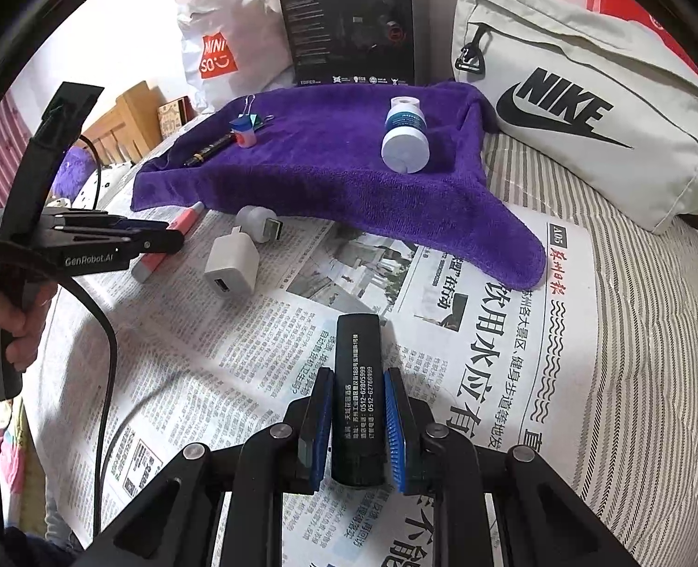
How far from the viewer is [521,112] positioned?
0.687ft

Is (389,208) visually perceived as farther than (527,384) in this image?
Yes

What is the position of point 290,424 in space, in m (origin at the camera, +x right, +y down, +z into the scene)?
(-0.018, 0.042, 0.077)

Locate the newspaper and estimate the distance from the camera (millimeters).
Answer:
[214,359], 138 millimeters

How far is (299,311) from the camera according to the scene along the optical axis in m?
0.151

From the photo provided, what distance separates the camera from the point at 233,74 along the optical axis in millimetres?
354

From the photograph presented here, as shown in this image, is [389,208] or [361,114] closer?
[389,208]

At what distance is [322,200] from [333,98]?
0.216 meters

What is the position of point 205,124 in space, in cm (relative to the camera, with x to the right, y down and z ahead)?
(-19.3, -21.6, 30.4)

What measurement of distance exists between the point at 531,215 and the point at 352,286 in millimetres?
135

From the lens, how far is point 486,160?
0.734 ft

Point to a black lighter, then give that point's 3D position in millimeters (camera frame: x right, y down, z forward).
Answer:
[357,397], at (3, 44, 105)

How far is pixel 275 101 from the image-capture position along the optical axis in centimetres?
32.7

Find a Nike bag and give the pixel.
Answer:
(585, 105)

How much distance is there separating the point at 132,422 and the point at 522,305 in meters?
0.231

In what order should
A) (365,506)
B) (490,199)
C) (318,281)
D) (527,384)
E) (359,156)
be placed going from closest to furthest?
(365,506) < (527,384) < (490,199) < (318,281) < (359,156)

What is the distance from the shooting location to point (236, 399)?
4.74 inches

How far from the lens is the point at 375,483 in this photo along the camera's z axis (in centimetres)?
8.8

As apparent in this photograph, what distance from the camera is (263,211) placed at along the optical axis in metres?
0.176

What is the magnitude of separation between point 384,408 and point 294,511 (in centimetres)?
6.1
